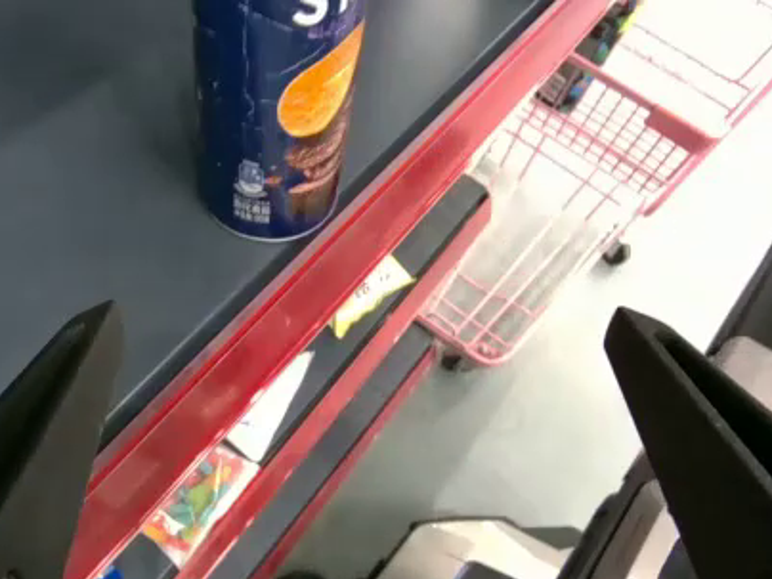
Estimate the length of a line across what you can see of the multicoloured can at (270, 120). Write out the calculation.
Real size ~ 5.7 cm
Edges: (201, 120), (348, 120)
Apparent size = 348 - 201 = 147 px
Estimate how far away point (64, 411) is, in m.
0.096
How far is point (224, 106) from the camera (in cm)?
22.7
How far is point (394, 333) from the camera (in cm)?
81.1
